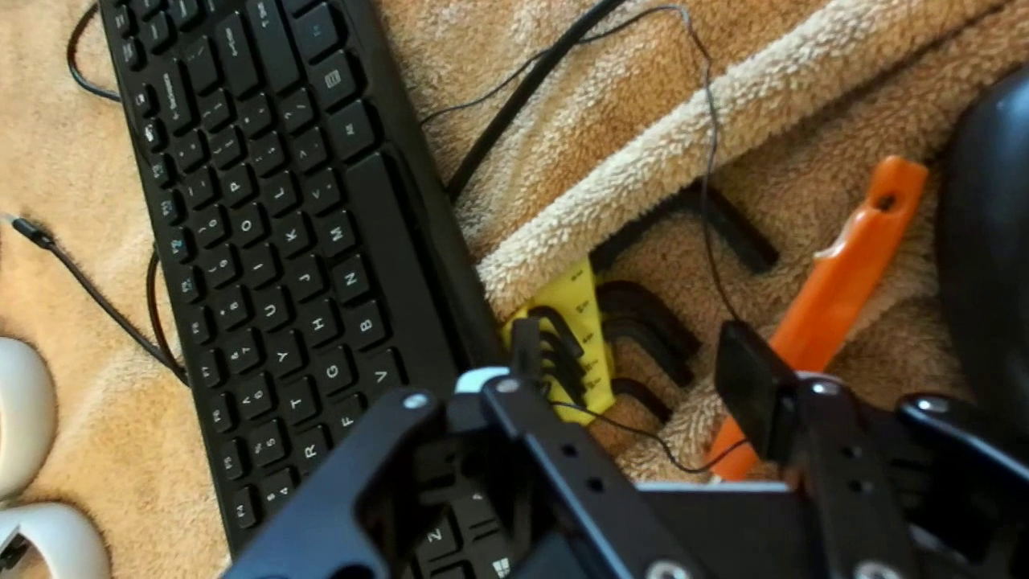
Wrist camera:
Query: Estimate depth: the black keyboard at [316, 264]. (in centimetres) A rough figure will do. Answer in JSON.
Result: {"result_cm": 22}
